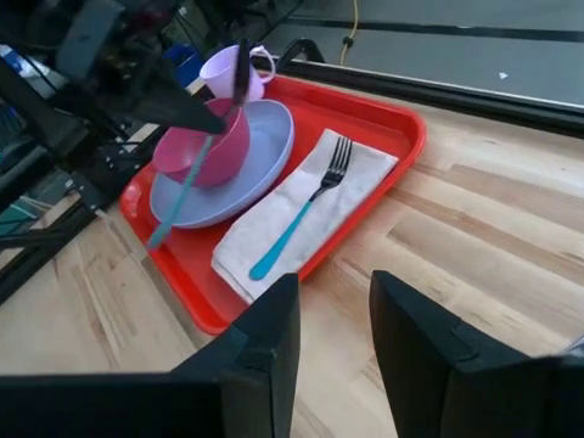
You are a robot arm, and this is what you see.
Of the spot at pixel (422, 352) and the spot at pixel (364, 119), nearest the camera position is the spot at pixel (422, 352).
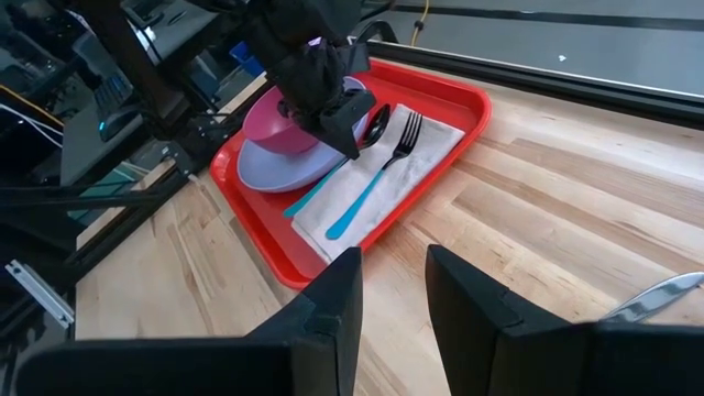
Of the spot at pixel (344, 120) and the spot at pixel (59, 278), nearest the camera position is the spot at pixel (344, 120).
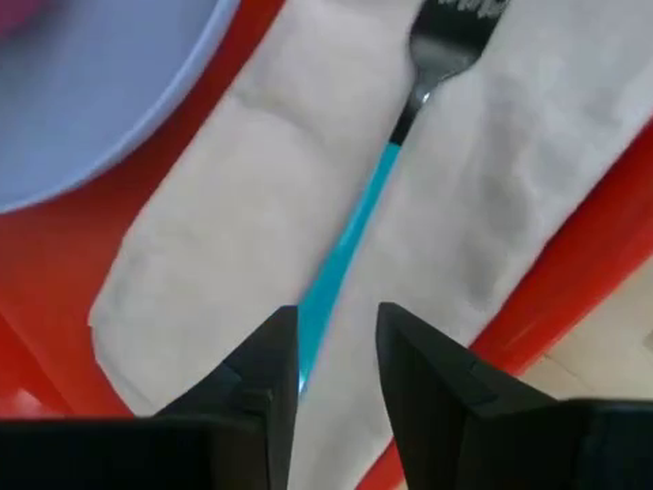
Of the spot at pixel (264, 331) and the spot at pixel (272, 226), nearest the camera position is the spot at pixel (264, 331).
